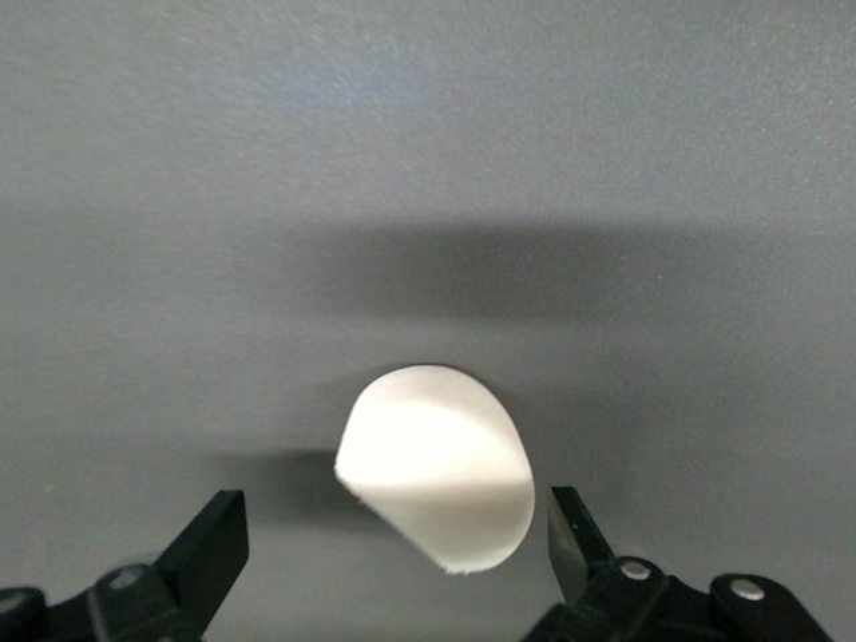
**Fingertips: closer than 4 centimetres to the bun?**
yes

